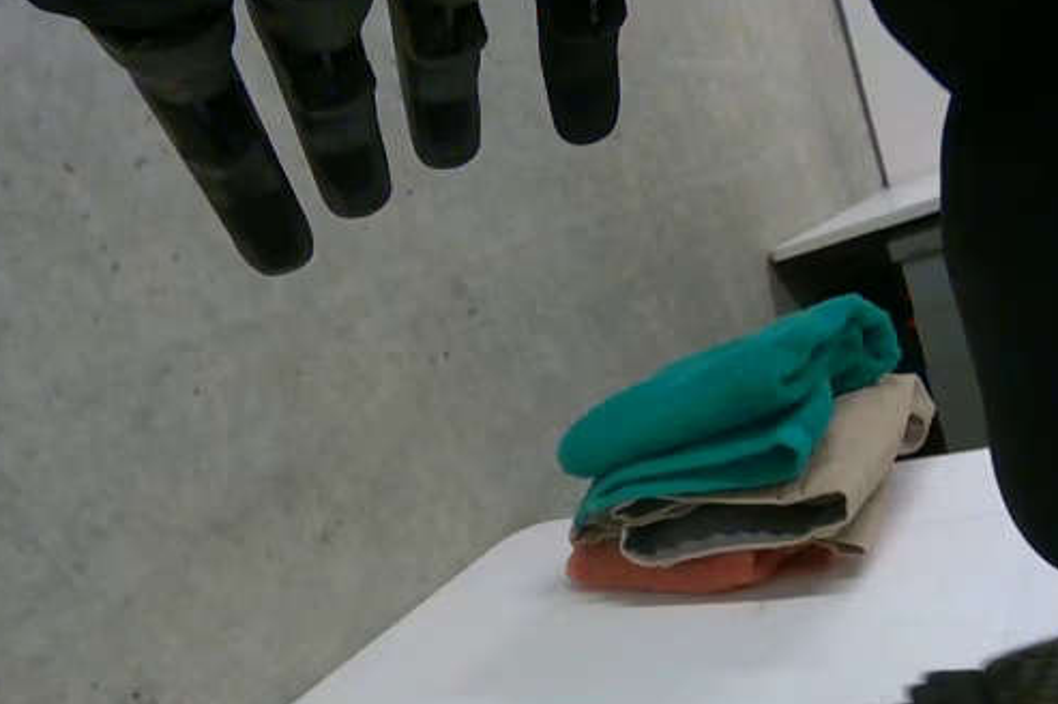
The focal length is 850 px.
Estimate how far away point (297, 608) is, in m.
0.715
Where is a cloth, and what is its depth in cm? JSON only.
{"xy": [737, 413], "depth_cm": 53.0}
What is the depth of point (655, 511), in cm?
57.5
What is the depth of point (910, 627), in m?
0.468
